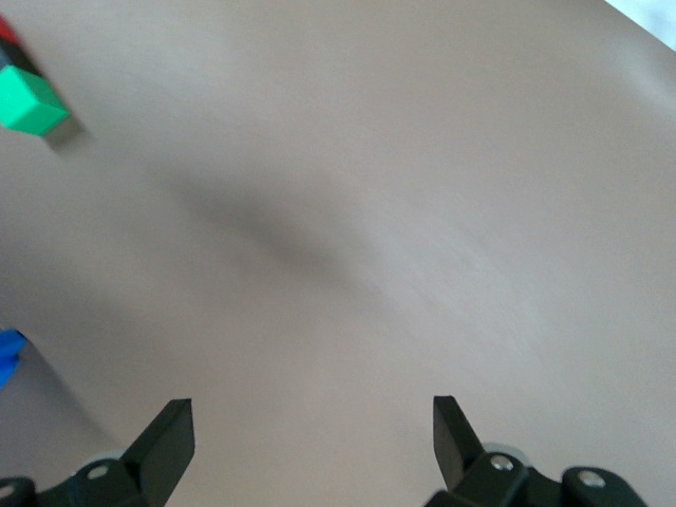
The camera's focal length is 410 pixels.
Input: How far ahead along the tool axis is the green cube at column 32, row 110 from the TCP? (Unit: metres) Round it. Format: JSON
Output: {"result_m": 0.18}
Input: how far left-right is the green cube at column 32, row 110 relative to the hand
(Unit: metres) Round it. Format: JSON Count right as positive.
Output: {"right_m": -0.23}
